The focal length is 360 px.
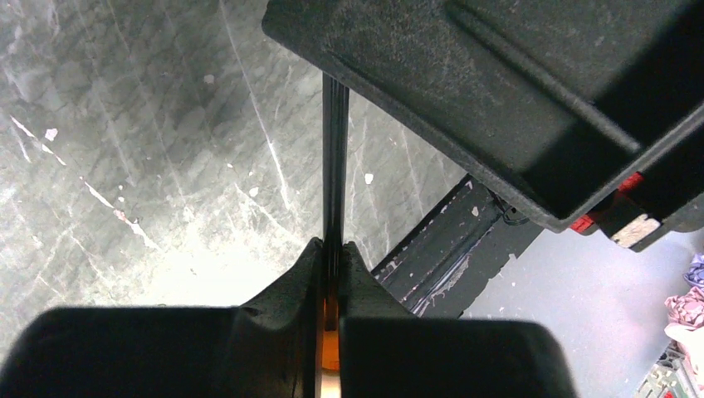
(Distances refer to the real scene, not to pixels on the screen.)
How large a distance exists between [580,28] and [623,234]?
0.153ft

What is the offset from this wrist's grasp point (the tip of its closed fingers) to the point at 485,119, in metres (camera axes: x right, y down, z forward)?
(0.036, -0.035, -0.071)

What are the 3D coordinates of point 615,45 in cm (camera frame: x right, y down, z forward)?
(5.2, -3.1, 7.0)

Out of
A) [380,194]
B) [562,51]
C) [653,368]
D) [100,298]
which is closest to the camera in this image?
[562,51]

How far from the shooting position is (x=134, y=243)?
0.27 meters

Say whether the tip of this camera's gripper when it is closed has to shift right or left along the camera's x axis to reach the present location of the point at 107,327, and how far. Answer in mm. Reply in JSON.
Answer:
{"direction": "left", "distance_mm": 17}

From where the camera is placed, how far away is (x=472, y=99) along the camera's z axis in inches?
3.00

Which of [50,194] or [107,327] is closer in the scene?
[107,327]

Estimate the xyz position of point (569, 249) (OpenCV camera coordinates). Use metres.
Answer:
(0.284, 0.063, 0.461)

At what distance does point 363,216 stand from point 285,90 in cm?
13.4

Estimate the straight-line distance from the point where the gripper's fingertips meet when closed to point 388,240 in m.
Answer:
0.21

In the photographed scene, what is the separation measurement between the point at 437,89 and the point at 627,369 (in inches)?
27.07

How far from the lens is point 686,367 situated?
58.5 cm

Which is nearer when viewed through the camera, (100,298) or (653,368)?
(100,298)

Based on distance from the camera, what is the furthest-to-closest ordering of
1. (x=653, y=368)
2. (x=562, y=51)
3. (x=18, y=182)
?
1. (x=653, y=368)
2. (x=18, y=182)
3. (x=562, y=51)

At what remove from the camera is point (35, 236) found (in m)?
0.25

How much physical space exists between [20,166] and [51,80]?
0.203 ft

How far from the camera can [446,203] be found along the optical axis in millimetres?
382

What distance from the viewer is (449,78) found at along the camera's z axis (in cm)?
7.4

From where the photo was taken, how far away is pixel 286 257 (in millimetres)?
318

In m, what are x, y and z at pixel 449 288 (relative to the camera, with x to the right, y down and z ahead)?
(0.107, 0.095, 0.390)

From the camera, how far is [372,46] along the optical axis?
7.1 centimetres

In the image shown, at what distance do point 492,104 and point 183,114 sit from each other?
25.7 centimetres

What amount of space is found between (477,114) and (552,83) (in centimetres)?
1.5

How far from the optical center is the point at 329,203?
0.366 ft

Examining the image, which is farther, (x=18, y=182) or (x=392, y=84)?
(x=18, y=182)

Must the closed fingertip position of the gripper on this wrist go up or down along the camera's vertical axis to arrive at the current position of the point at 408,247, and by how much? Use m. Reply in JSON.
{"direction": "down", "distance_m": 0.030}
